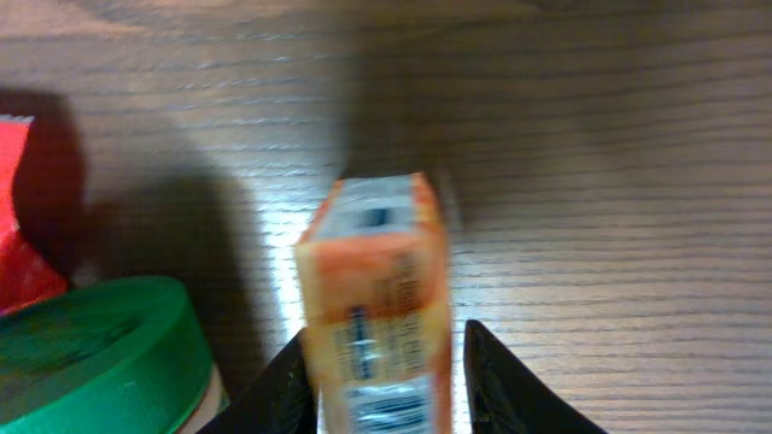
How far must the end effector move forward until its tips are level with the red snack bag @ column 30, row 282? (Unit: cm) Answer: Estimated 2.1 cm.
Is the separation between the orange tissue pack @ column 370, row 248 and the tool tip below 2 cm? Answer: No.
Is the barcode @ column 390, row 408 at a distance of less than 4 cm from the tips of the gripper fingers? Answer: Yes.
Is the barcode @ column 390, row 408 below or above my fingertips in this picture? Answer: The barcode @ column 390, row 408 appears below the fingertips in the picture.
